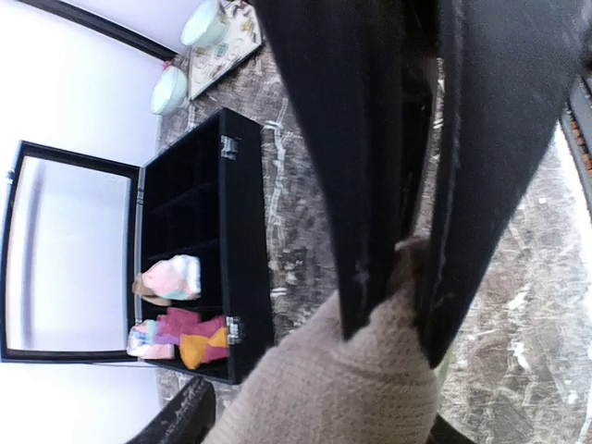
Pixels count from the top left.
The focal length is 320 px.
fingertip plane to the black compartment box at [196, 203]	36.2 cm
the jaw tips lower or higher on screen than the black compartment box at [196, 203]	lower
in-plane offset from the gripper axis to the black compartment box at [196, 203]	13.9 cm left and 7.1 cm down
